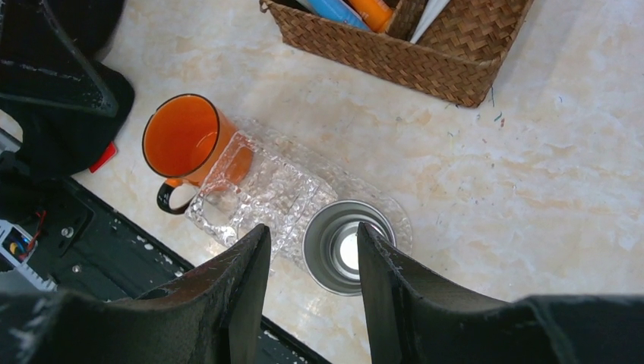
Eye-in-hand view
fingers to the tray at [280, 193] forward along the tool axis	10.6 cm
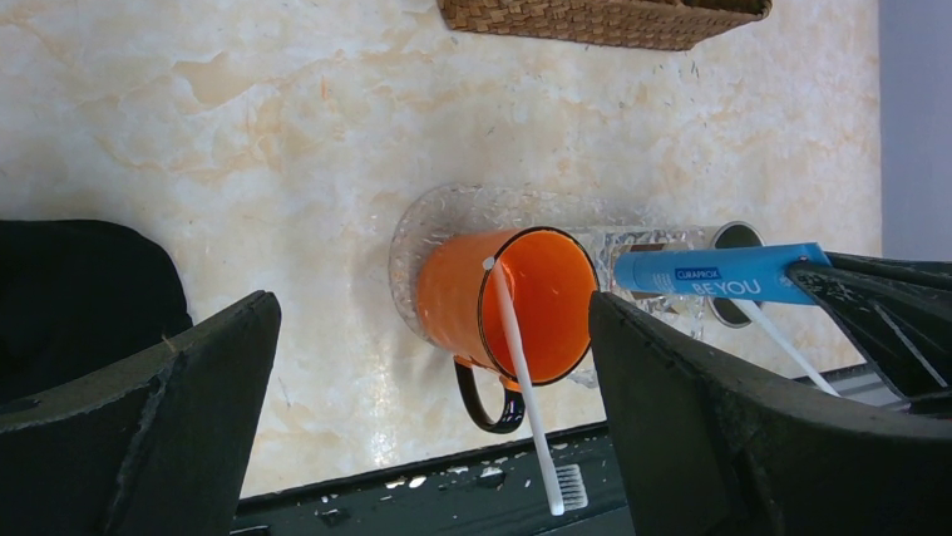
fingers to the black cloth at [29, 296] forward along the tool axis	4.8 cm
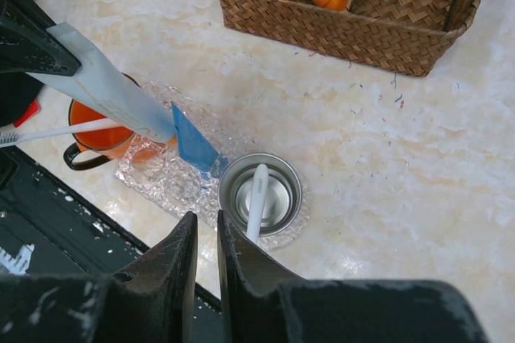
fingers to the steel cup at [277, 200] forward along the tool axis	9.9 cm
